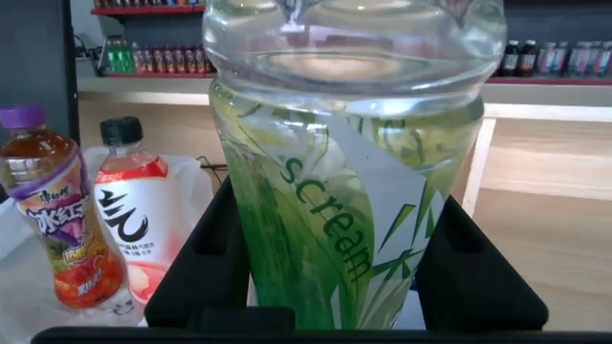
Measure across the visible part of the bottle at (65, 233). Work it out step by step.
Real size ≈ 21.4 cm
Edge pixels: (20, 108), (91, 306)
Size in pixels = sqrt((91 - 20)^2 + (306 - 108)^2) = 210 px
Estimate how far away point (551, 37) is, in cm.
171.6
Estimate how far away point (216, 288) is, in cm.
6.9
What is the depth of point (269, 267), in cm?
8.4
